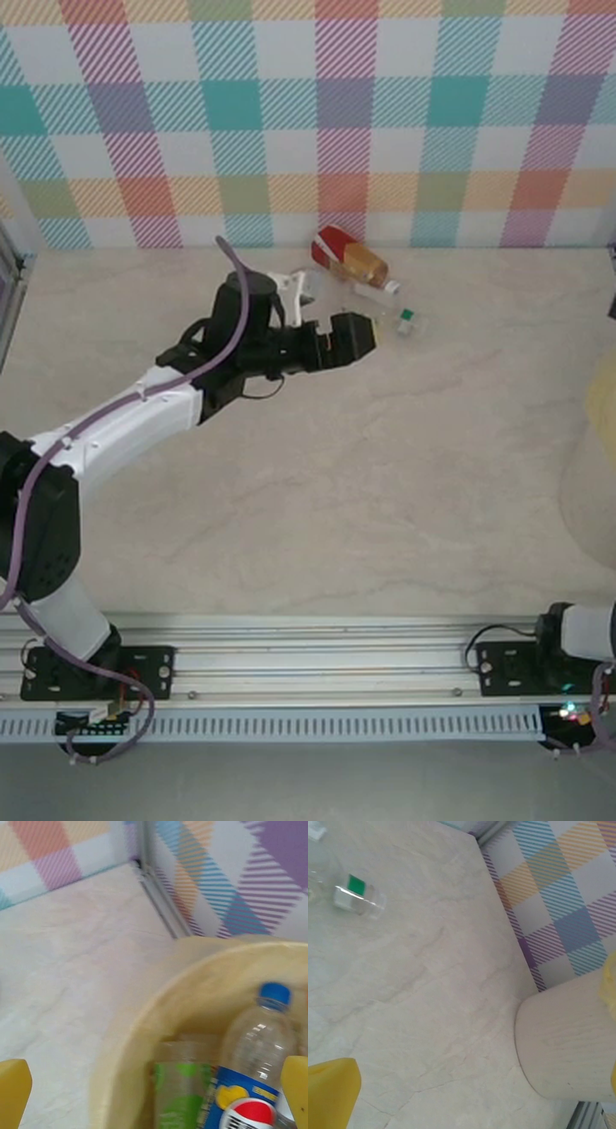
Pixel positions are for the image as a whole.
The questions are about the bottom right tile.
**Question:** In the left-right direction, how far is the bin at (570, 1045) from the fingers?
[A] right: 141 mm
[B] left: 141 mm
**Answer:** A

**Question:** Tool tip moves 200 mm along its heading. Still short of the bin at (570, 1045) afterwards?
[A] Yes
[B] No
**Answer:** A

